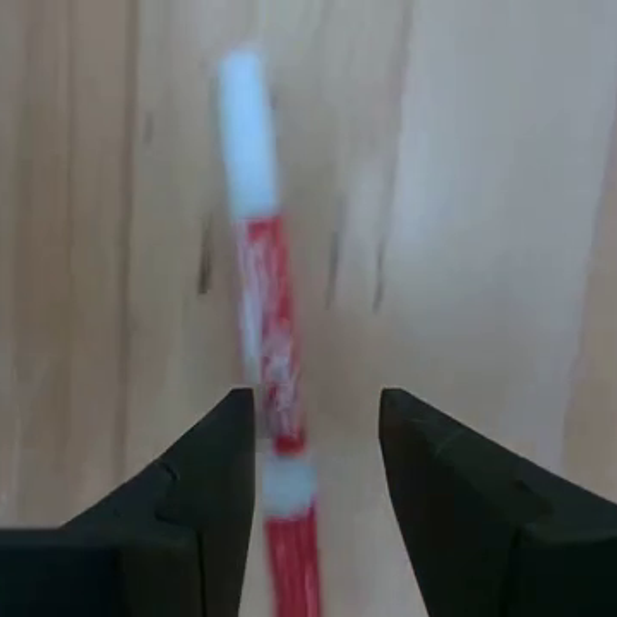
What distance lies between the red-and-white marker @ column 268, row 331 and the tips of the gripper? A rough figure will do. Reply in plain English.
From the fingertips, the distance to the red-and-white marker @ column 268, row 331 comes to 2 cm.
